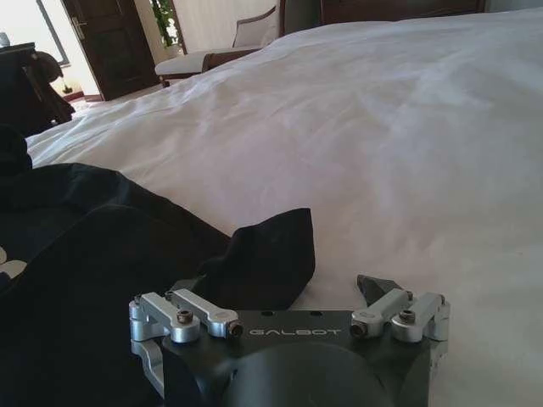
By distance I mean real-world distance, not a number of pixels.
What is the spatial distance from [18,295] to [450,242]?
0.257 m

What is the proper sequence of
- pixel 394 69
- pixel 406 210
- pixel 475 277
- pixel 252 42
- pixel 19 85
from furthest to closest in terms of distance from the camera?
1. pixel 252 42
2. pixel 19 85
3. pixel 394 69
4. pixel 406 210
5. pixel 475 277

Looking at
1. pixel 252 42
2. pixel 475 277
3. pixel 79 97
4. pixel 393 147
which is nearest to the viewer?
pixel 475 277

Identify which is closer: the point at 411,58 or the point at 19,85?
the point at 411,58

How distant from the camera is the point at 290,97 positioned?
0.508 metres

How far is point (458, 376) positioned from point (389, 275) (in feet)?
0.222

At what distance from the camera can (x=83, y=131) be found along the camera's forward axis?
577mm

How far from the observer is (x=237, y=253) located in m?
0.207

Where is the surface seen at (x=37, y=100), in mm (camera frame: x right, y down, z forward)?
(-2058, -948, 2946)

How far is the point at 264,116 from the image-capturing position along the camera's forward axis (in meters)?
0.455

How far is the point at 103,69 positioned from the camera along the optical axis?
14.176 feet

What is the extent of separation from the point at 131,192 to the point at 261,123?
208mm

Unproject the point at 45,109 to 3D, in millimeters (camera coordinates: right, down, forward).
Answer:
(-2042, -887, 3023)

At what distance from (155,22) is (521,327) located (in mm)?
5548

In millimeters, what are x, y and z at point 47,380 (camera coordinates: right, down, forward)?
(-107, 85, 160)

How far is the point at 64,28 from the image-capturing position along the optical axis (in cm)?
409.0

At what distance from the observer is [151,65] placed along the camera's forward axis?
479.8 cm

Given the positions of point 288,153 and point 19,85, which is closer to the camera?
point 288,153

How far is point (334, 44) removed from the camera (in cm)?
81.6

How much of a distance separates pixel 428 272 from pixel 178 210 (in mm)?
187

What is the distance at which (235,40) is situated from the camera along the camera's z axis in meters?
3.632

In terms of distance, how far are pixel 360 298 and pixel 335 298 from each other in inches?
0.54
